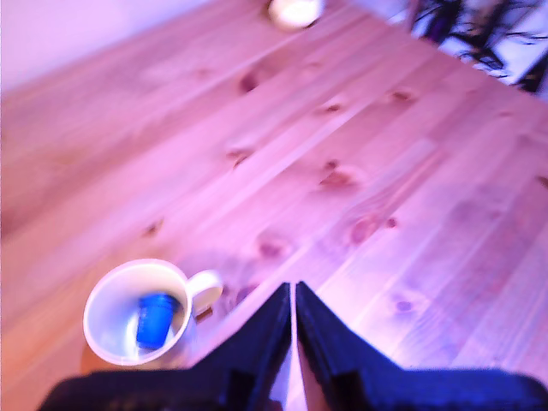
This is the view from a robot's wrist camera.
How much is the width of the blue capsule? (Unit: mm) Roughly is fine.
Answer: The blue capsule: about 30 mm.
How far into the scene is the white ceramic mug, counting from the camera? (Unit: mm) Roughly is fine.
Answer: It's roughly 325 mm from the lens.
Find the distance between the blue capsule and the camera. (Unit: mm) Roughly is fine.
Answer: Close to 346 mm.
